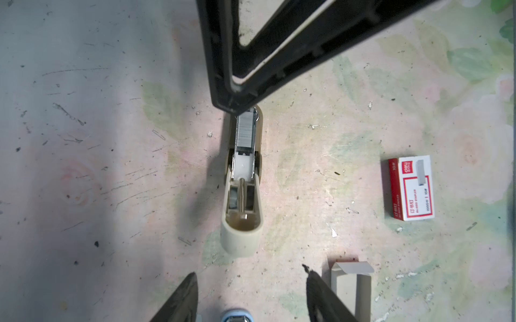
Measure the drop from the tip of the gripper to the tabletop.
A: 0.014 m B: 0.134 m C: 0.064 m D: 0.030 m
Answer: C
